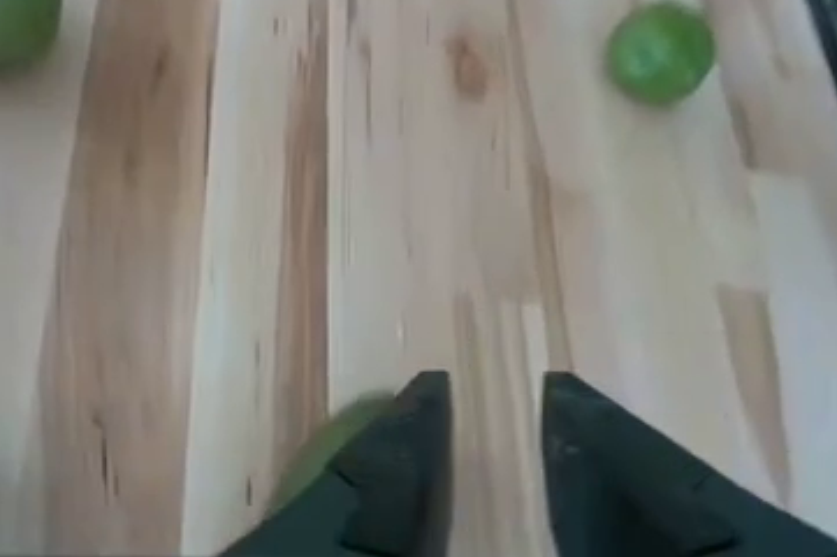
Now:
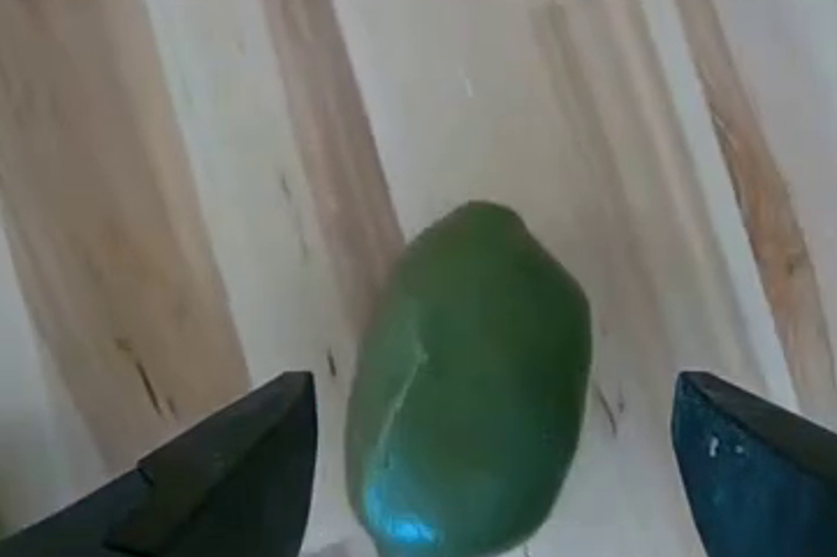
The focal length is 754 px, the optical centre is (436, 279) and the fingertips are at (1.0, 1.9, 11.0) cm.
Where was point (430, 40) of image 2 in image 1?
[382, 292]
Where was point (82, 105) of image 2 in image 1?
[137, 255]
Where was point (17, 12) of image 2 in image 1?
[118, 186]
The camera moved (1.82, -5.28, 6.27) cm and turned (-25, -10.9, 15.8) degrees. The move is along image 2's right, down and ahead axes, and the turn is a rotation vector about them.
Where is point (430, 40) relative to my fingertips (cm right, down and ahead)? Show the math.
In image 1: (382, 292)
Lens distortion: small
With the camera's turn undone = (382, 292) rotated by (25, 10.9, -15.8) degrees = (485, -59)
Shift in y = -59 - 40 = -99 px
Pixels from centre = -59 - 279 = -338 px
Depth = (focal length · move down - pixels from centre · move ahead) / shift = (754 · (-5.28) - (-338) · 6.27) / (-99) = (-3981.12 - (-2119.26)) / (-99) = -1861.86 / (-99) = 18.8 cm
Right of the camera = (x - centre x) · depth / focal length = (430 - 436) · 18.8 / 754 = -0.1 cm
Down from the camera = (y - centre y) · depth / focal length = (40 - 279) · 18.8 / 754 = -6.0 cm
Offset = (right, down, depth) - fingertips = (-0.1, -6.0, 18.8) - (1.0, 1.9, 11.0) = (-1.1, -7.9, 7.8) cm
Between the fingers? no
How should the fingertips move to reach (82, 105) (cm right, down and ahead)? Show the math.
In image 1: (137, 255)
Lens distortion: small
With the camera's turn undone = (137, 255) rotated by (25, 10.9, -15.8) degrees = (233, -16)
Shift in x = 233 - 82 = 151 px
Pixels from centre = 233 - 436 = -203 px
Depth = (focal length · move right - pixels from centre · move ahead) / shift = (754 · 1.82 - (-203) · 6.27) / 151 = (1372.28 - (-1272.81)) / 151 = 2645.09 / 151 = 17.5 cm
Right of the camera = (x - centre x) · depth / focal length = (82 - 436) · 17.5 / 754 = -8.2 cm
Down from the camera = (y - centre y) · depth / focal length = (105 - 279) · 17.5 / 754 = -4.0 cm
Offset = (right, down, depth) - fingertips = (-8.2, -4.0, 17.5) - (1.0, 1.9, 11.0) = (-9.2, -5.9, 6.5) cm
Between the fingers? no
